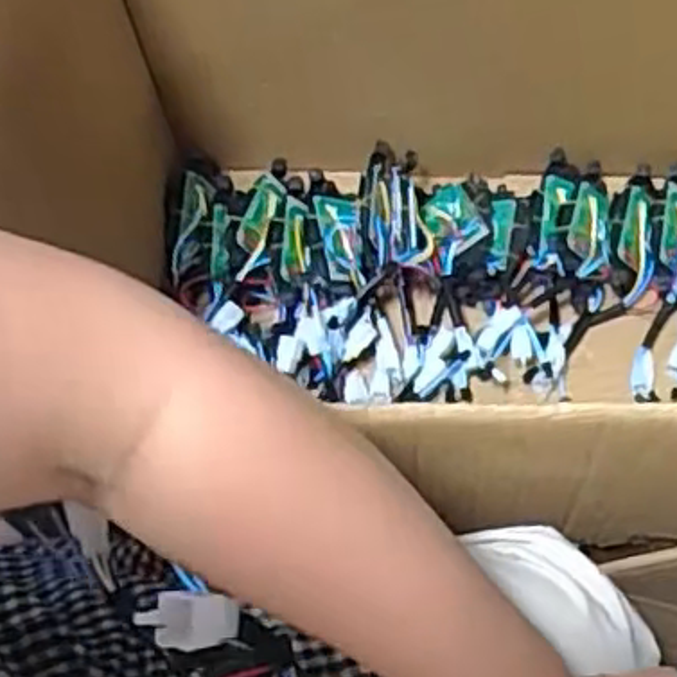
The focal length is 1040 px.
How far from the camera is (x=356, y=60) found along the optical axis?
0.892 meters

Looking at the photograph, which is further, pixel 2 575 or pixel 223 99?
pixel 223 99

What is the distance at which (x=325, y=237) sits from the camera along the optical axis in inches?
37.27

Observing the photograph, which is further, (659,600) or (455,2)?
(455,2)

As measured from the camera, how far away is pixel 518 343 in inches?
35.12

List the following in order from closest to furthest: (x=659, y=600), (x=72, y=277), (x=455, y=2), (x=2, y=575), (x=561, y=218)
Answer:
(x=72, y=277) < (x=2, y=575) < (x=659, y=600) < (x=455, y=2) < (x=561, y=218)

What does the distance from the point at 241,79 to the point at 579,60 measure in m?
0.282

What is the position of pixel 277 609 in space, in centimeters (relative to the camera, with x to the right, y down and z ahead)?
(-2.1, 9.5, 36.0)

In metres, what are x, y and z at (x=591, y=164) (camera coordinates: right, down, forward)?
(0.234, -0.159, 0.967)

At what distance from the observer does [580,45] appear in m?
0.844

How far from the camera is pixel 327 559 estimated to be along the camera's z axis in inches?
13.55

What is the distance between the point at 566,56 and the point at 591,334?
0.243m

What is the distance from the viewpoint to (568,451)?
50.2 centimetres

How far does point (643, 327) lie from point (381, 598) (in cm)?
64.5

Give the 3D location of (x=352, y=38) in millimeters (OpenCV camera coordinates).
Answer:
(15, -235, 874)

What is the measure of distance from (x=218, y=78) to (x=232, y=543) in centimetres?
65.4

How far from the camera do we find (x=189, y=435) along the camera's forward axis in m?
0.316

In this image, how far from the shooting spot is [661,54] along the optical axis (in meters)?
0.836

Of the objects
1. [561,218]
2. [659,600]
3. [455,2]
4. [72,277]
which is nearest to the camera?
[72,277]

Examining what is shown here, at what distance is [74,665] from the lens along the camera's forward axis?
17.88 inches

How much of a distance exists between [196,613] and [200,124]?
701 mm

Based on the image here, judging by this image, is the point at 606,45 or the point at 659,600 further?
the point at 606,45

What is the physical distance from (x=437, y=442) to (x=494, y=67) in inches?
18.71
